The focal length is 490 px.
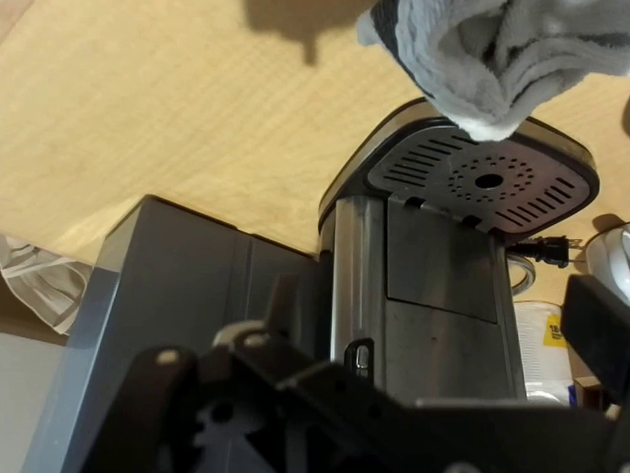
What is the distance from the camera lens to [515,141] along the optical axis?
0.965ft

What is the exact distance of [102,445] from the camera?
0.085 metres

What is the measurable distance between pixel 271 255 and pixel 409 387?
8.29 inches

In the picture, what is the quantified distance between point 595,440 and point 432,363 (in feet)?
0.791

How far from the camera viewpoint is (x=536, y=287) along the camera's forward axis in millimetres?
536

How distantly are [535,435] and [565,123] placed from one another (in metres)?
0.273

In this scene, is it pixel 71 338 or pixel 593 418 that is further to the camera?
pixel 71 338

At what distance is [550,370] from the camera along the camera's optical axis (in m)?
0.539

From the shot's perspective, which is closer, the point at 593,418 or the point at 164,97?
the point at 593,418

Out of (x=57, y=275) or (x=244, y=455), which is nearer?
(x=244, y=455)

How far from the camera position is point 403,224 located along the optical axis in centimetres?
35.7

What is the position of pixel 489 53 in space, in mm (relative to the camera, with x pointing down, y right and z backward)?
(-75, 71, -197)

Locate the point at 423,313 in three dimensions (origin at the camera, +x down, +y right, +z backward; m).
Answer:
(0.053, 0.075, -0.332)

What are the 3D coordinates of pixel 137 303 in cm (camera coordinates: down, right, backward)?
(5.0, -13.3, -37.3)

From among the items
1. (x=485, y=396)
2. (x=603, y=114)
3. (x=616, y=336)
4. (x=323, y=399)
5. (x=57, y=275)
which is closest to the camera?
(x=323, y=399)

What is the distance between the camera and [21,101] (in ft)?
1.060

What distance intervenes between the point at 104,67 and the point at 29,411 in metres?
1.158

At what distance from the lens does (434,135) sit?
29.4 cm

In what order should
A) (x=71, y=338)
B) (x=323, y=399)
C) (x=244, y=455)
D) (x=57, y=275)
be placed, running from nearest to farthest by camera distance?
(x=323, y=399) < (x=244, y=455) < (x=71, y=338) < (x=57, y=275)

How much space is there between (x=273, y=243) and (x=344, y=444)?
402 millimetres

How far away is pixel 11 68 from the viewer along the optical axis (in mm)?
297

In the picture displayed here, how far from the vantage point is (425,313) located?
33.3 centimetres

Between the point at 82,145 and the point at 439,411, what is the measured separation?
34.4cm
